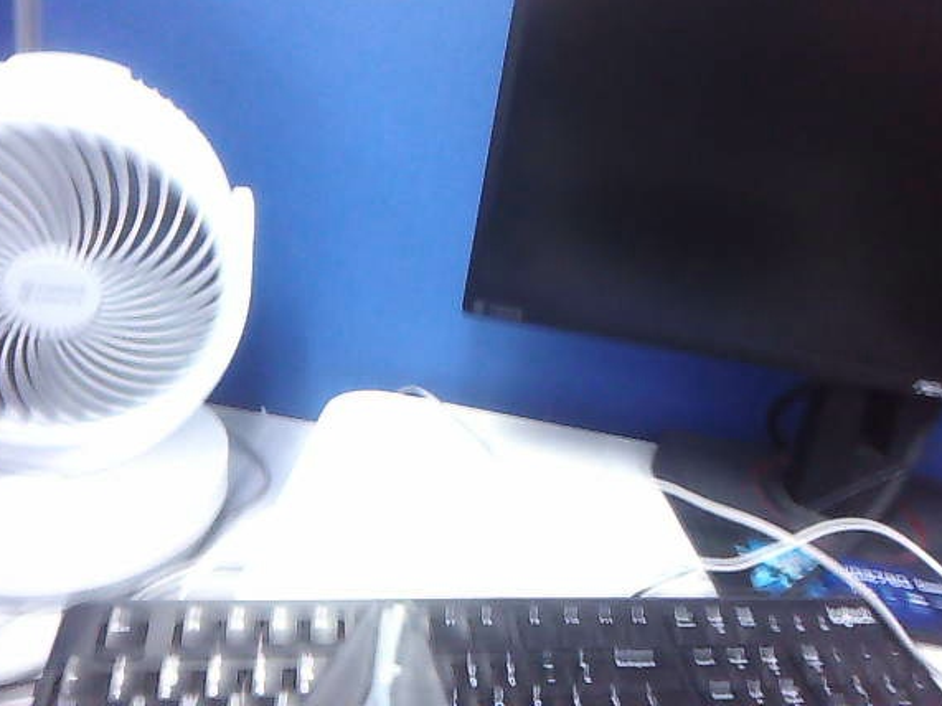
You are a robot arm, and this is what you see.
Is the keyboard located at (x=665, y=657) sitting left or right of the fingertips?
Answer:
right
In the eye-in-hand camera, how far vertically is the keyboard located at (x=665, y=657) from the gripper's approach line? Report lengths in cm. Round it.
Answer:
down 25 centimeters
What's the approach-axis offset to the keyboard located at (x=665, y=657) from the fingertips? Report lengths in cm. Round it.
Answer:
18 centimeters
